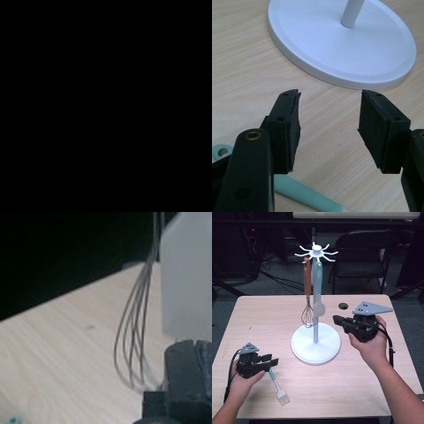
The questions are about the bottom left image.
(1) Estimate the true distance between the spot at <98, 325> and the spot at <11, 347>. (Unit: centimetres) Don't use digits.
Solution: Thirteen centimetres
(2) Checking: how far is the spot at <69, 349> from the spot at <48, 320> (centimetres)? Don't use digits.
Solution: Nine centimetres
(3) Can you tell how far the spot at <69, 349> is from the camera (centimetres)? Don't use digits.
Solution: Fifty-three centimetres
(4) Work out how far the spot at <113, 247> is from the camera's viewpoint. (Unit: centimetres) Don't use digits.
Solution: One hundred sixty-nine centimetres
(5) How far from the camera would you say the spot at <48, 320> is (centimetres)? Don't use digits.
Solution: Sixty centimetres
(6) So which is further, the spot at <67, 369> or the spot at <98, 325>?
Solution: The spot at <98, 325>
